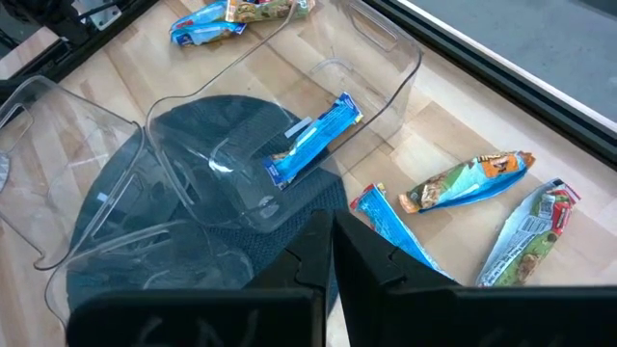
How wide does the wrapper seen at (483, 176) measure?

1.5 in

